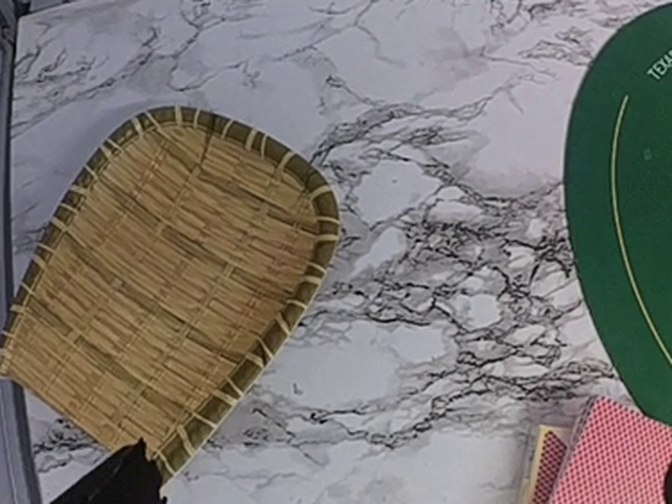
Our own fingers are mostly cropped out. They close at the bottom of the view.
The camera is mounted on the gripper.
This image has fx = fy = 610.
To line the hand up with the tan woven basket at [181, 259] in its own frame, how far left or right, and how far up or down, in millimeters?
139 left, 109 down
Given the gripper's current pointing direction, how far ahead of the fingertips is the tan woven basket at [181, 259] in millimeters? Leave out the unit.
237
